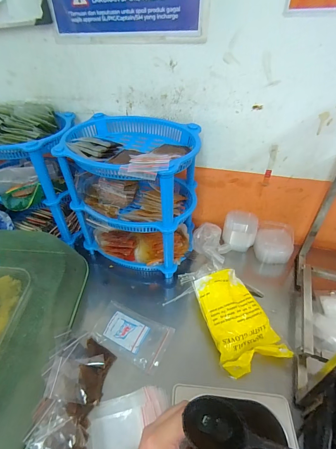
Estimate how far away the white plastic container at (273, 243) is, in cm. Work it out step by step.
Endpoints: (273, 221), (273, 264)
Actual size ≈ 10.6 cm
Size in the image = 264 - 221 = 43 px
Focal length ≈ 270 px
Depth = focal length × actual size / size in the image = 270 × 10.6 / 43 = 66.6 cm
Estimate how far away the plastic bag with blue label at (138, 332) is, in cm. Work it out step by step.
Endpoints: (97, 319), (164, 352)
Actual size ≈ 15.5 cm
Size in the image = √((164 - 97)² + (352 - 319)²) = 75 px
Depth = focal length × actual size / size in the image = 270 × 15.5 / 75 = 55.8 cm
